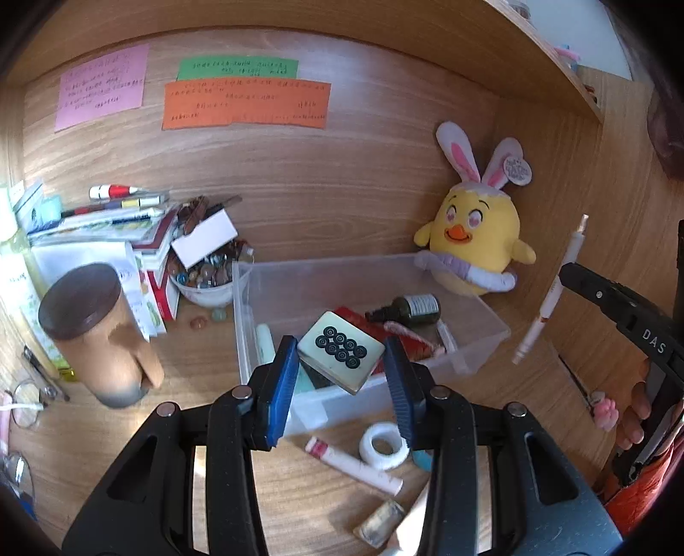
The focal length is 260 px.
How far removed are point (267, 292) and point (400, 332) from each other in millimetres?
154

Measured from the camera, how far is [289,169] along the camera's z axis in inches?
12.57

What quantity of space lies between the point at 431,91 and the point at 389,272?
11.29 inches

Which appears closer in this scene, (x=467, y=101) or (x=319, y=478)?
(x=319, y=478)

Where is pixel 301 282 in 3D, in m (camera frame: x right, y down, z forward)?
(-0.046, 0.006, 0.292)

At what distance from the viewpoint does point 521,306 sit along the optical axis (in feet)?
1.256

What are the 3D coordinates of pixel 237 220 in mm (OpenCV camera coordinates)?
(-142, -77, 330)

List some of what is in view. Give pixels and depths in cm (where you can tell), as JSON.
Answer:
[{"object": "brown mug", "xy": [98, 333]}, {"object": "pen", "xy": [551, 294], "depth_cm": 16.1}, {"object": "cream mahjong tile", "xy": [341, 350], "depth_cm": 11.6}, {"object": "yellow chick plush", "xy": [476, 244], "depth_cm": 33.4}, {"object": "tape roll", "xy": [382, 445], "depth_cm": 19.5}, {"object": "clear plastic bin", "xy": [496, 332]}]

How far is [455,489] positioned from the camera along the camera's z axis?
0.038 m

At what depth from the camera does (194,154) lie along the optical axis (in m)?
0.259

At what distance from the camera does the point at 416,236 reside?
0.448m

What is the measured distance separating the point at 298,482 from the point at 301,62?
1.408 feet

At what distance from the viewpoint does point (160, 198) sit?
233 millimetres

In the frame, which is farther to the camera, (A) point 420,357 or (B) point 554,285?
(A) point 420,357

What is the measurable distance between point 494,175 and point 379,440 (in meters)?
0.402

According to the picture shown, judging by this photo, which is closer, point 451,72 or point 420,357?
point 420,357

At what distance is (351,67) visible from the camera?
26.0cm

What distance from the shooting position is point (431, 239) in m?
0.413
